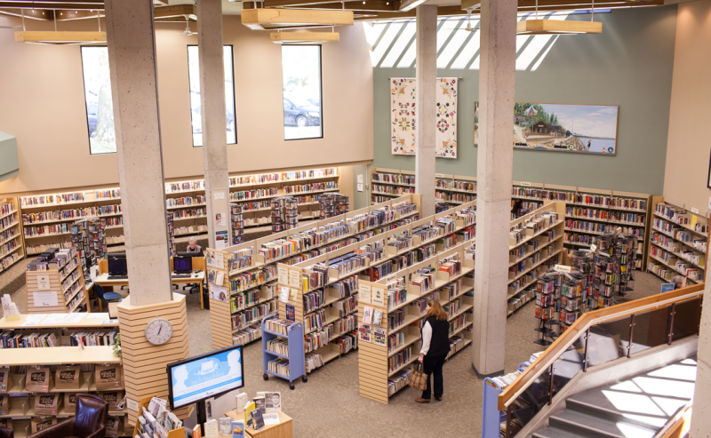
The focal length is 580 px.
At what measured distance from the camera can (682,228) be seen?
13.0 metres

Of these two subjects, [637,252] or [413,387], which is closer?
[413,387]

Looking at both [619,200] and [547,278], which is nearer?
[547,278]

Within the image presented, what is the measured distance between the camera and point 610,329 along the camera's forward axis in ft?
23.4

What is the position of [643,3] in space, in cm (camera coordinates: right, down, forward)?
(627, -471, 1268)

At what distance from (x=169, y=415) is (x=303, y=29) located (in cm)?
1372

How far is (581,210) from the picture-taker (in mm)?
15148

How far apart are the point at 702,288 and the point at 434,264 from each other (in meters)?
3.89

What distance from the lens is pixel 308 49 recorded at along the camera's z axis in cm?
1736

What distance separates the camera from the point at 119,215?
1573 cm

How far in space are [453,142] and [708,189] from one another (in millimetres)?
7058

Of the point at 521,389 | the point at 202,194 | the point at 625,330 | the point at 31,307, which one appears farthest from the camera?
the point at 202,194

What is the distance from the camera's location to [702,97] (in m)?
12.4

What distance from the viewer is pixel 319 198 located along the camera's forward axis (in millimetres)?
17844

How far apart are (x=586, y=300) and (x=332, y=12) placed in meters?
6.81

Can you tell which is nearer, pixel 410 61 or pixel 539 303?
pixel 539 303

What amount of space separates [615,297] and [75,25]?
46.7 ft

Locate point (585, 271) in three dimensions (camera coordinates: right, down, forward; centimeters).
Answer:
(445, 101, 1126)

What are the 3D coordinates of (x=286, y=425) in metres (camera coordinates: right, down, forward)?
(-0.78, 2.34, 6.59)

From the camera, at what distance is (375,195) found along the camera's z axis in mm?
18969

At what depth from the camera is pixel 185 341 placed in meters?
7.39

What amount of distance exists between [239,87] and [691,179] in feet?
38.1

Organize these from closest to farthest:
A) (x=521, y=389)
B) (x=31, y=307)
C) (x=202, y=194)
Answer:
1. (x=521, y=389)
2. (x=31, y=307)
3. (x=202, y=194)
